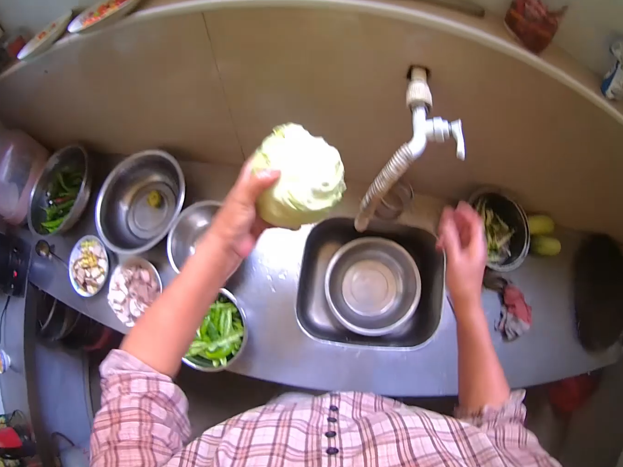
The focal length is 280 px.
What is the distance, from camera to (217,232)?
0.320 meters

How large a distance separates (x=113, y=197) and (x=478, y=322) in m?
0.910

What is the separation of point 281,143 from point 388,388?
61.3cm

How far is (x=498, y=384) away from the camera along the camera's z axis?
12.19 inches

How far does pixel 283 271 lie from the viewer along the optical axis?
66.5 cm

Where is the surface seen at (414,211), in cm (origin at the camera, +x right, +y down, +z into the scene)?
(26.8, -5.6, 70.4)

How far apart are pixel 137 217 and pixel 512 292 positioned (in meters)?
1.086

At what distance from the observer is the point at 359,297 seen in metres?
0.828

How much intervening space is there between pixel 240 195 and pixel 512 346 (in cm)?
79.0

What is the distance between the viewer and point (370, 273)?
0.839 metres

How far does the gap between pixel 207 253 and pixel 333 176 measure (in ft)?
0.569

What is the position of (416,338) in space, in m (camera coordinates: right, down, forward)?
(0.312, 0.316, 0.766)

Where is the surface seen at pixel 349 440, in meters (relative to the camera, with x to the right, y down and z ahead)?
(0.040, 0.220, 0.240)

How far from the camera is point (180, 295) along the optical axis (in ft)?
0.997

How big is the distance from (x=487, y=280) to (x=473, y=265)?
1.392ft

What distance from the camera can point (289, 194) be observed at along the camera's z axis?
31.2 centimetres

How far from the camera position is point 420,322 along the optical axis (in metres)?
0.780

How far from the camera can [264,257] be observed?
0.682 meters
